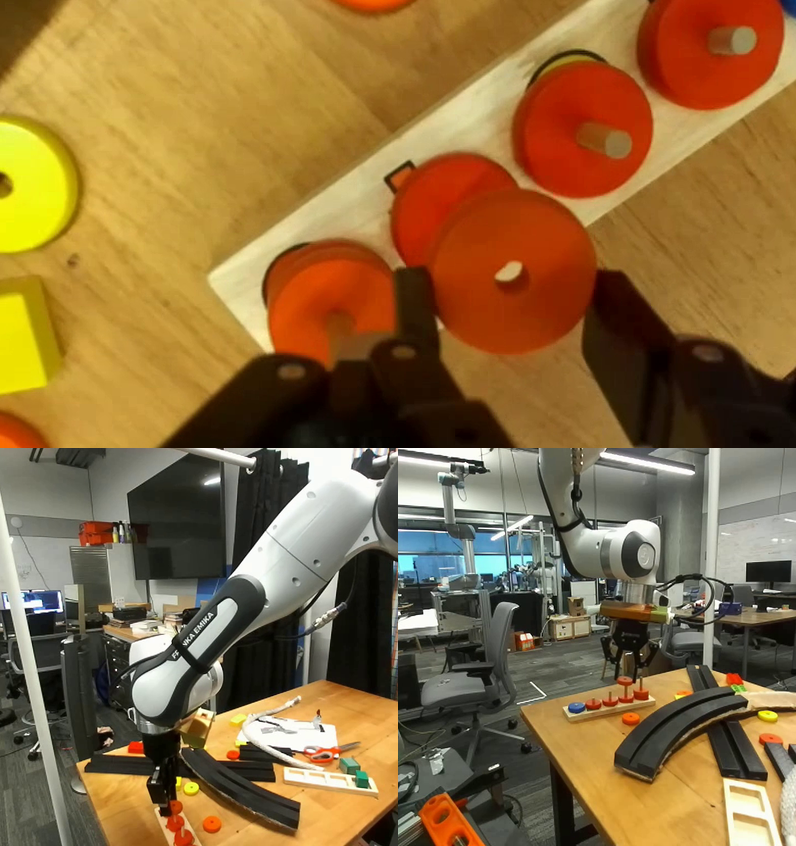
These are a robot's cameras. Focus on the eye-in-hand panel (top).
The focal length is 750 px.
Need depth of the yellow disc at pixel column 20, row 200 from the camera. Answer: ~0.195 m.
What's the distance to the inner red disc at pixel column 557, row 131 from the camera position? Answer: ~0.194 m.
Given the wooden rack at pixel column 485, row 111 and pixel column 487, row 382, return the one farther from the camera. Answer: Pixel column 487, row 382.
